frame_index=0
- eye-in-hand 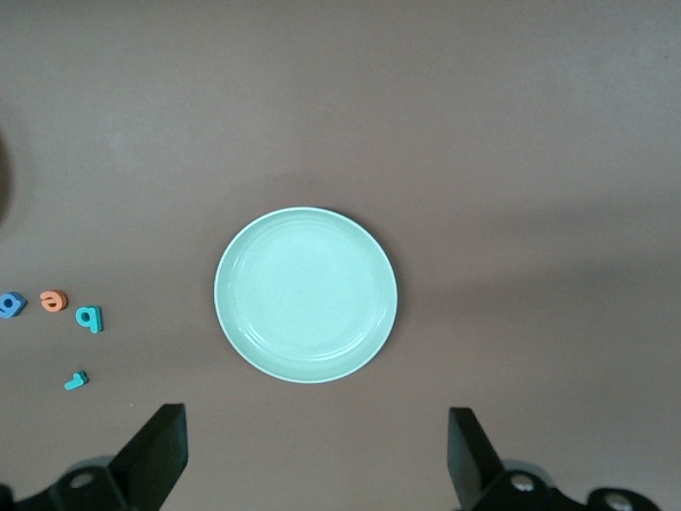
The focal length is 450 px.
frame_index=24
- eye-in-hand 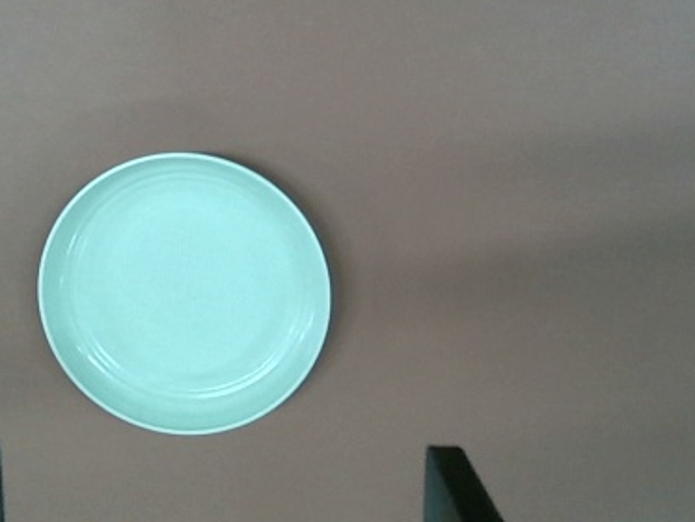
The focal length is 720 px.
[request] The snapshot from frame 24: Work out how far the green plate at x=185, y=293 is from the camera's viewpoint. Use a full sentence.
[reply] The green plate at x=185, y=293 is at a depth of 50.2 centimeters.
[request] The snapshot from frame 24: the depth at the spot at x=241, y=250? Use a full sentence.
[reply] The camera is separated from the spot at x=241, y=250 by 49.6 centimeters.
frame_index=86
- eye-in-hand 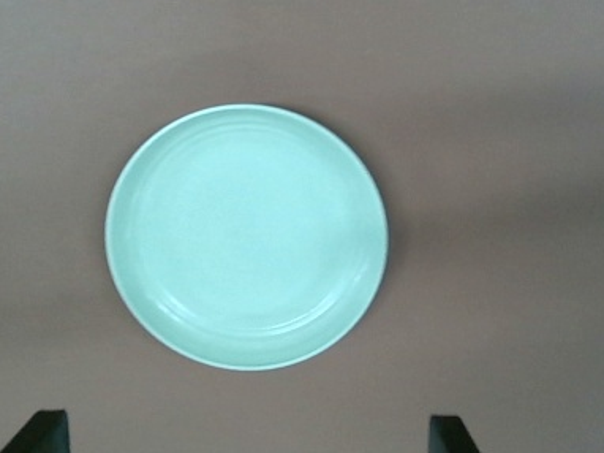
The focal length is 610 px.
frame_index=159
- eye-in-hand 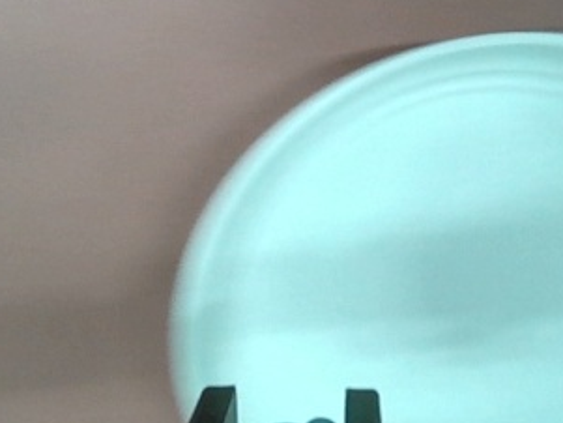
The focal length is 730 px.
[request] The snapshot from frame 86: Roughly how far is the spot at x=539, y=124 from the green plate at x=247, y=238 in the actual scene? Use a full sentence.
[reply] Going straight from the spot at x=539, y=124 to the green plate at x=247, y=238 covers 22.5 centimeters.
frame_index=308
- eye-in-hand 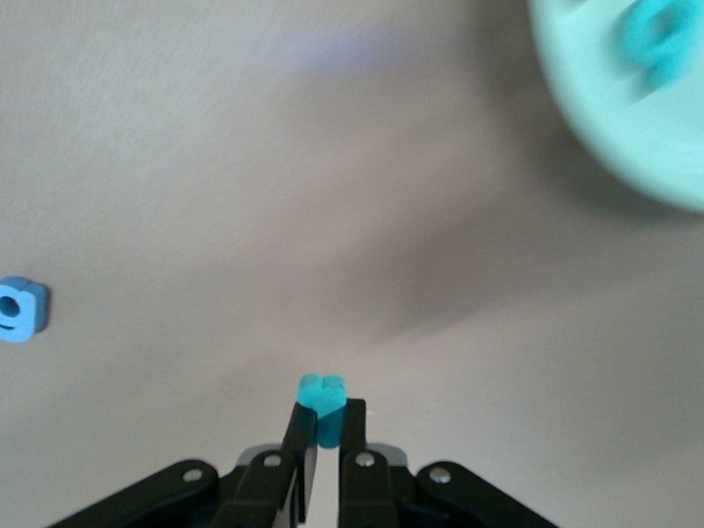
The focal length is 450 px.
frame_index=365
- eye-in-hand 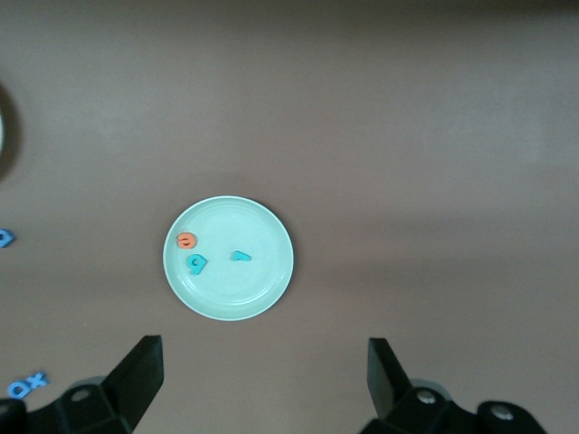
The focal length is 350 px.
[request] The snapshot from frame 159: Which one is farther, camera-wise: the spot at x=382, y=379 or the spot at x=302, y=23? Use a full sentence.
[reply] Given the spot at x=382, y=379 and the spot at x=302, y=23, the farther one from the lens is the spot at x=382, y=379.
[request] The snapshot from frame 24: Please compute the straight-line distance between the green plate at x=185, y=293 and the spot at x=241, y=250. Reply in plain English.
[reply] Straight-line distance, the green plate at x=185, y=293 to the spot at x=241, y=250: 5.1 centimeters.
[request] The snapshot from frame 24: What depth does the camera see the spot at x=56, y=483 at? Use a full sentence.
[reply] The spot at x=56, y=483 appears at a camera distance of 54.3 centimeters.
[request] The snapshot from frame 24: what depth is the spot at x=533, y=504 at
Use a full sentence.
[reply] The image puts the spot at x=533, y=504 at a depth of 56.6 centimeters.
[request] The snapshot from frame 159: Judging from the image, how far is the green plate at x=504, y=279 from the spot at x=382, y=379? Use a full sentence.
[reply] The spot at x=382, y=379 lies at a distance from the green plate at x=504, y=279 of about 5.5 centimeters.
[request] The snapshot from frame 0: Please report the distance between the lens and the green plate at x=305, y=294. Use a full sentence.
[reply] The camera is separated from the green plate at x=305, y=294 by 50.5 centimeters.
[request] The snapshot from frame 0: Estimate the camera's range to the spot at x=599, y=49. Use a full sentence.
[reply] The spot at x=599, y=49 has a depth from the camera of 43.5 centimeters.
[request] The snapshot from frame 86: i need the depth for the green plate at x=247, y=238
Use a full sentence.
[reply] In camera coordinates, the green plate at x=247, y=238 has a depth of 45.4 centimeters.
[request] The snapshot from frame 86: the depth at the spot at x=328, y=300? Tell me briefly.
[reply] The depth of the spot at x=328, y=300 is 46.4 centimeters.
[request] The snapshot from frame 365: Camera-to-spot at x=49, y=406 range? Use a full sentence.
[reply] Seen from the camera, the spot at x=49, y=406 lies at a depth of 10.5 centimeters.
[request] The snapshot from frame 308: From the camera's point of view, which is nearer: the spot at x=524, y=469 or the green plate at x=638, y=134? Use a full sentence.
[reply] Between the spot at x=524, y=469 and the green plate at x=638, y=134, the one closer to the camera is the green plate at x=638, y=134.
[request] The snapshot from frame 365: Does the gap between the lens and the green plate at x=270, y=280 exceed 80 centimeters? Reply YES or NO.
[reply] NO.
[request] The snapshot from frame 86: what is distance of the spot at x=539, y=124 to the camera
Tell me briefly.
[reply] The depth of the spot at x=539, y=124 is 43.2 centimeters.
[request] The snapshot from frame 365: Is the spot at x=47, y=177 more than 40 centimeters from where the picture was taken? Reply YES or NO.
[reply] YES.
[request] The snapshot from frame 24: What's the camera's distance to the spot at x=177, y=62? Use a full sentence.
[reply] The distance from the camera to the spot at x=177, y=62 is 46.4 centimeters.
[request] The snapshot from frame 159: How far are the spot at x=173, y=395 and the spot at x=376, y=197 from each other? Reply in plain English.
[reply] Straight-line distance, the spot at x=173, y=395 to the spot at x=376, y=197: 10.6 centimeters.
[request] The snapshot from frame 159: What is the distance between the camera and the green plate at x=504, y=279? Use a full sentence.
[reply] The estimated depth of the green plate at x=504, y=279 from the camera is 23.8 centimeters.
